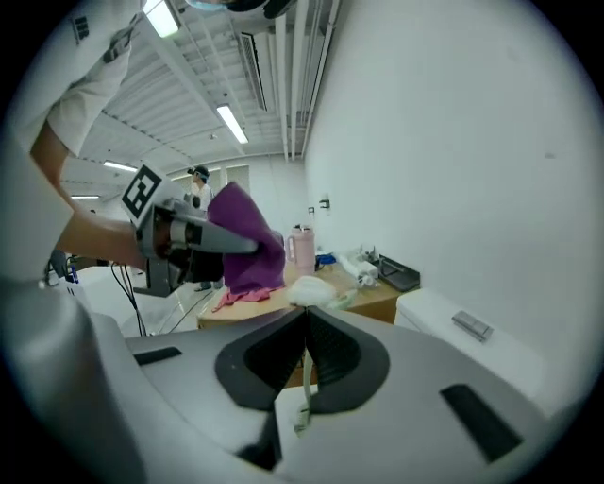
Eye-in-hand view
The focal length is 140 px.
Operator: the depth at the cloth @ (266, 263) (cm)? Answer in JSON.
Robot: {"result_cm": 14.7}
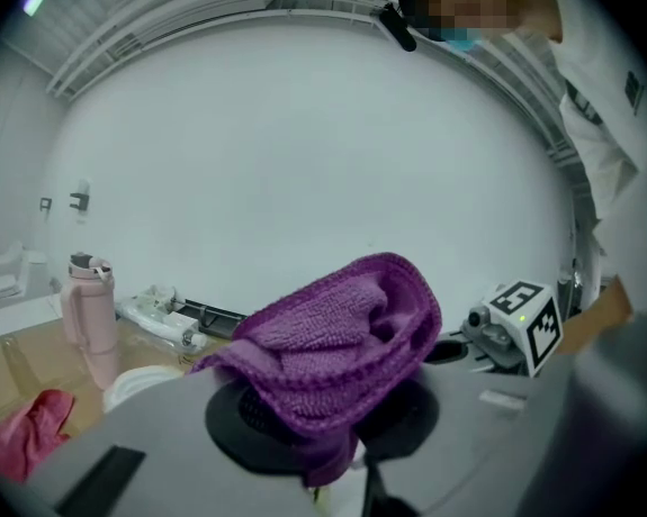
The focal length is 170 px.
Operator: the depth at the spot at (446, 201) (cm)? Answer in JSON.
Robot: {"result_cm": 64.5}
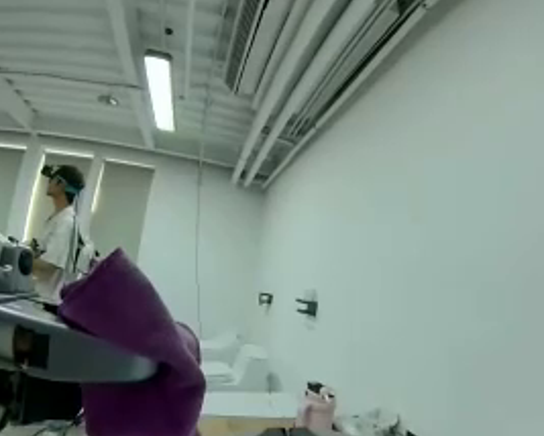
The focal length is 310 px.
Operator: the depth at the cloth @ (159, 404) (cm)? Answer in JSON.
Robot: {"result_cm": 15.4}
